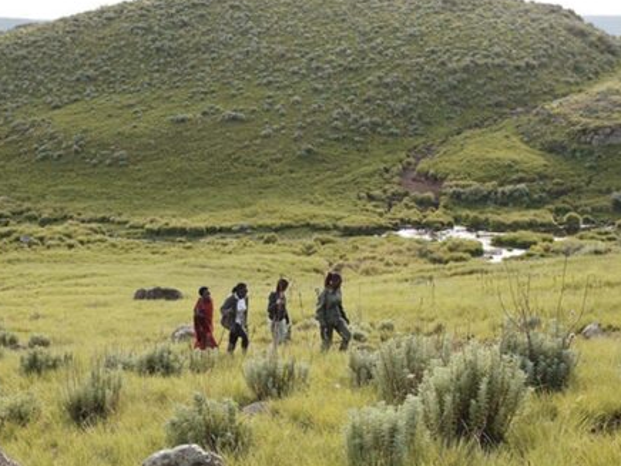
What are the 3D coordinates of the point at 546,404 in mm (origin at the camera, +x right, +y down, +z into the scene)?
(2182, 1599, 6908)

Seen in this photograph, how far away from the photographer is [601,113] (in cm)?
7546

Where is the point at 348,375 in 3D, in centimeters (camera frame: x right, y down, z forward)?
(49, 187, 946)

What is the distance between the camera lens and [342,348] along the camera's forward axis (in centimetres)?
1376

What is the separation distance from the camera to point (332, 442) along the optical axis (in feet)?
19.6

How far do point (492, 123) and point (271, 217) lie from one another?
31.3 m

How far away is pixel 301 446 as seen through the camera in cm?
603

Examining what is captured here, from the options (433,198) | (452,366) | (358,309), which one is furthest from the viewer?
(433,198)

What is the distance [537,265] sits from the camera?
107 feet

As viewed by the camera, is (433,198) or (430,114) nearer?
(433,198)

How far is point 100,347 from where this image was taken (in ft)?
53.6

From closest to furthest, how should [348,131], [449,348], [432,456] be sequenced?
[432,456] → [449,348] → [348,131]

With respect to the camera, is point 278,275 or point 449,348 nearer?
point 449,348

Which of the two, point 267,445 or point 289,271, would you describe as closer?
point 267,445

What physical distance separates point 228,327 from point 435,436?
9919 mm

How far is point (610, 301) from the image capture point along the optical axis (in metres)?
19.0

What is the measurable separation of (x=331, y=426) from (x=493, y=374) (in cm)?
169

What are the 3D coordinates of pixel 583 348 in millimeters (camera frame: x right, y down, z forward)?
(3820, 1638, 10544)

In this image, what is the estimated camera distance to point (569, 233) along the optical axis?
54452 millimetres

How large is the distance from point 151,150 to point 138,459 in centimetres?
6864

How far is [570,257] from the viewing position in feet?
114

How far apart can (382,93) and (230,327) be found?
6904 centimetres

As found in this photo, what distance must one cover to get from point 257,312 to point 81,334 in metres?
6.13
